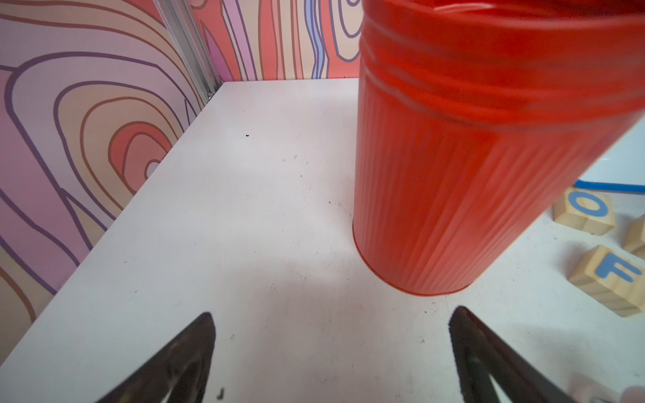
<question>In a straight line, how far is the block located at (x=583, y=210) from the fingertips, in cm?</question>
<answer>~22.2 cm</answer>
